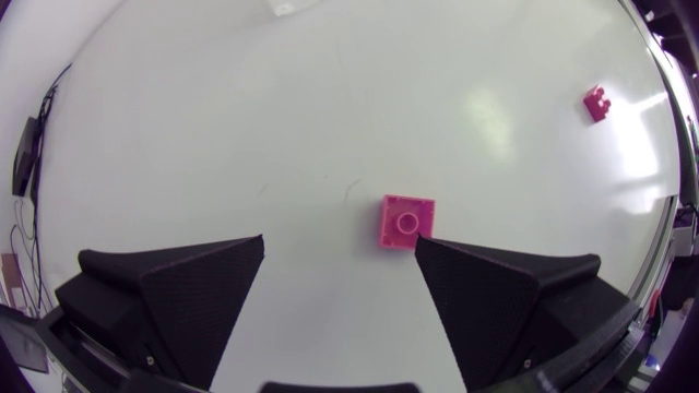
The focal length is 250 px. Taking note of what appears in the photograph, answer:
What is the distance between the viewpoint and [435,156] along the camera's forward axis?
169mm

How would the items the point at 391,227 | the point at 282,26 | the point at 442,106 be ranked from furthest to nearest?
the point at 282,26
the point at 442,106
the point at 391,227

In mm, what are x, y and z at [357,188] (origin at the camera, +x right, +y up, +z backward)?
(13, -7, -170)

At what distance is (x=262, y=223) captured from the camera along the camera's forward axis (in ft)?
0.56

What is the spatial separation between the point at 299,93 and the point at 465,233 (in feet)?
0.54

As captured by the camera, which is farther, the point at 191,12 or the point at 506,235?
the point at 191,12

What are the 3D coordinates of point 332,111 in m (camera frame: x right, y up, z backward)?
(-0.005, 0.049, -0.180)

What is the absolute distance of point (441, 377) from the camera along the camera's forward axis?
141 mm

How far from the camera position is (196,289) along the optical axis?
2.22 inches

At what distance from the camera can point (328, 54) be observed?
18.8cm

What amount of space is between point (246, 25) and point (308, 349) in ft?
0.97

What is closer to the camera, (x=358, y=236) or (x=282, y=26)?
(x=358, y=236)

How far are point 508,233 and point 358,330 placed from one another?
0.442 ft

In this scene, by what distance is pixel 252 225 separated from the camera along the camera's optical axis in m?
0.17

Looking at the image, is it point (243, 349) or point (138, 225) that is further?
point (138, 225)

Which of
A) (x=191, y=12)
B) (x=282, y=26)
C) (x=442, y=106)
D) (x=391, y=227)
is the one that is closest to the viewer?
(x=391, y=227)

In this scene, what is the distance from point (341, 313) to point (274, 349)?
65 millimetres

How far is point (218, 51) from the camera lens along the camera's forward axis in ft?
0.66

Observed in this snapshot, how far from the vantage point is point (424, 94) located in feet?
0.58

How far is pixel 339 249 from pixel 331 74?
5.23 inches

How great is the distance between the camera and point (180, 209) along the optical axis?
0.18 metres

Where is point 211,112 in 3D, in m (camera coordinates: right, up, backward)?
(-0.111, 0.057, -0.190)

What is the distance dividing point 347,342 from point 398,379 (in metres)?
0.06
